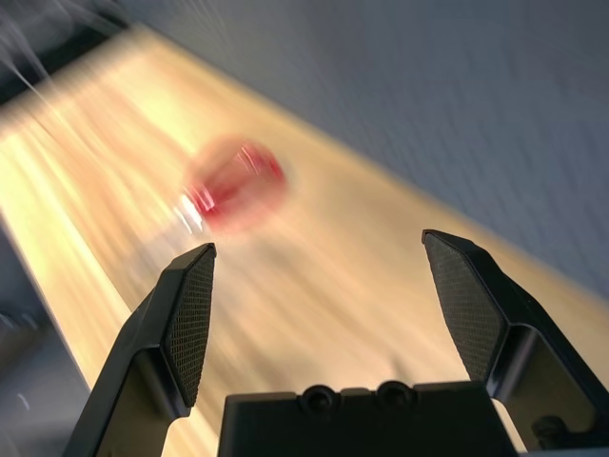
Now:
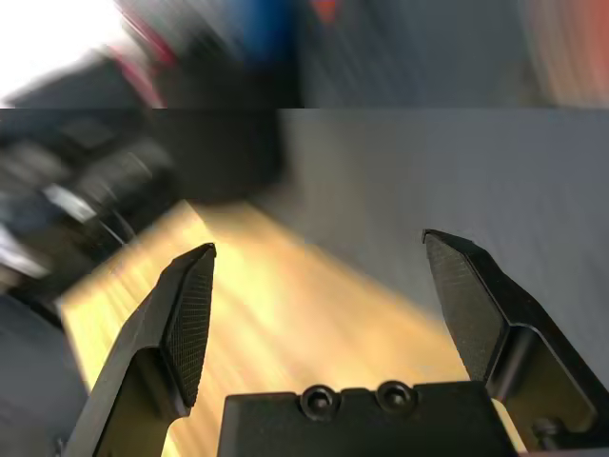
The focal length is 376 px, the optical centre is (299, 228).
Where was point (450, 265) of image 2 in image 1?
on the gripper
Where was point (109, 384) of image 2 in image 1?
on the gripper
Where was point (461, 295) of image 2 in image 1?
on the gripper
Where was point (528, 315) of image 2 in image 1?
on the gripper
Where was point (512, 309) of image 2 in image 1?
on the gripper
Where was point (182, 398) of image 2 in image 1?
on the gripper
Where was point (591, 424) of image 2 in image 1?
on the gripper
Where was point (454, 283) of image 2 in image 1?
on the gripper
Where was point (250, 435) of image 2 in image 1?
on the gripper
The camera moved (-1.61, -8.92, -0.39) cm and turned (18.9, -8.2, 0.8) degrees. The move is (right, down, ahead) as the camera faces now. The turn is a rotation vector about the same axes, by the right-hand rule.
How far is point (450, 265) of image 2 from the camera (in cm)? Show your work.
Match in image 1: it moves with the camera, so can't triangulate
Depth ≈ 11.0 cm
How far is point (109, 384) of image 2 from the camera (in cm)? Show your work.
Match in image 1: it moves with the camera, so can't triangulate
Depth ≈ 7.1 cm
